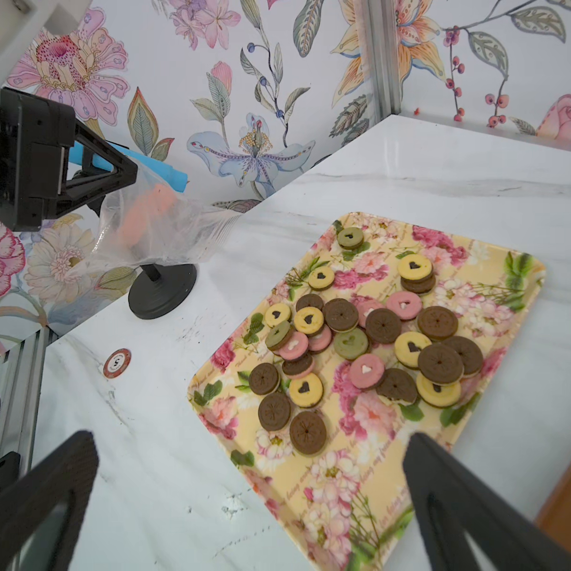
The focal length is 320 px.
The width across the floral tray at pixel 335,496 works out to 21.4 cm.
